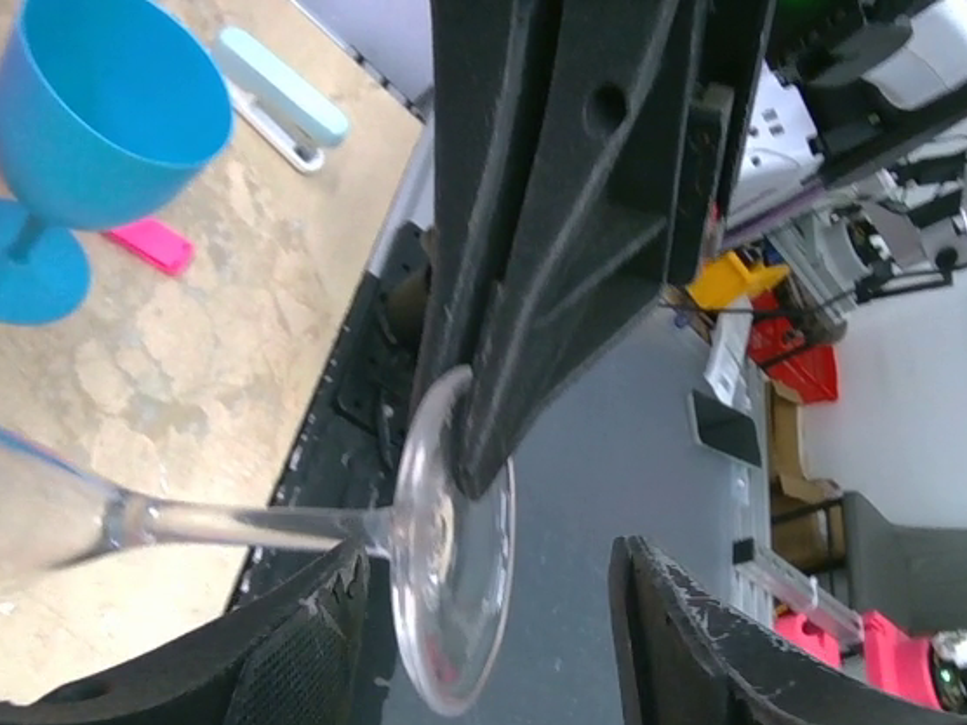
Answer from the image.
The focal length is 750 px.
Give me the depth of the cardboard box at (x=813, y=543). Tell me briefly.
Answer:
247 centimeters or so.
